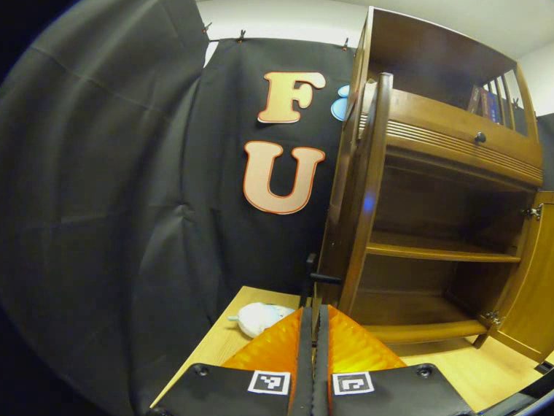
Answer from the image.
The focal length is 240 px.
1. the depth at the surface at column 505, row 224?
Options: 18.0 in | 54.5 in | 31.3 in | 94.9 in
18.0 in
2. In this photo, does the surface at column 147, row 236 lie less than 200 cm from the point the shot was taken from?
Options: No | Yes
Yes
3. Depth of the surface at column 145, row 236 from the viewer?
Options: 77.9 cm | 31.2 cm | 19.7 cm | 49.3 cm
77.9 cm
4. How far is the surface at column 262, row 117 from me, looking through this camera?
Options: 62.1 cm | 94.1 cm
94.1 cm
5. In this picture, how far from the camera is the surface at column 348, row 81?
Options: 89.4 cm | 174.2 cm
89.4 cm
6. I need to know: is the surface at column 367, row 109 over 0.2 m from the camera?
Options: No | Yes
Yes
